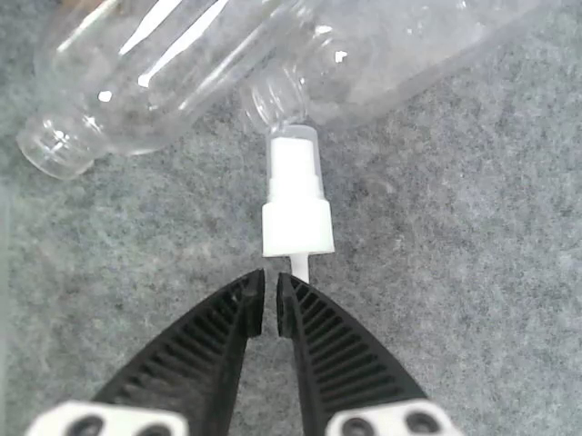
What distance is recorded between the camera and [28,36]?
0.135m

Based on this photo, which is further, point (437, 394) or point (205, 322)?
point (437, 394)

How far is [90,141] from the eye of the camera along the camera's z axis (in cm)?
13.8

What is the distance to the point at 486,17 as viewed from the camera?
18.2cm

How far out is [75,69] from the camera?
0.450 ft

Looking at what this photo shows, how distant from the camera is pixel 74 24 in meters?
0.138

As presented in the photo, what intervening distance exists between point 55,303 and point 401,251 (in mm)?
124

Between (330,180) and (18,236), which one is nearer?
(18,236)

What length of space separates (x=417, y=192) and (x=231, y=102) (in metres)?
0.082

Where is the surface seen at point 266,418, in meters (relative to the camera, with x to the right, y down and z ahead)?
(-0.012, 0.071, 0.147)

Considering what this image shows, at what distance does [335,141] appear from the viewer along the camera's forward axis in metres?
0.160

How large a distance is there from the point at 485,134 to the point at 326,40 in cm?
8.0

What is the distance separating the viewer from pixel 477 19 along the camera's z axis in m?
0.181

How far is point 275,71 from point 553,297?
0.508 feet

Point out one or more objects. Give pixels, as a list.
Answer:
- clear bottle (391,54)

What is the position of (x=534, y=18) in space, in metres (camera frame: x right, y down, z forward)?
(0.108, -0.093, 0.189)

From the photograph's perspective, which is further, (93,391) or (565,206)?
(565,206)

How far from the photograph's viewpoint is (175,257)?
0.142m
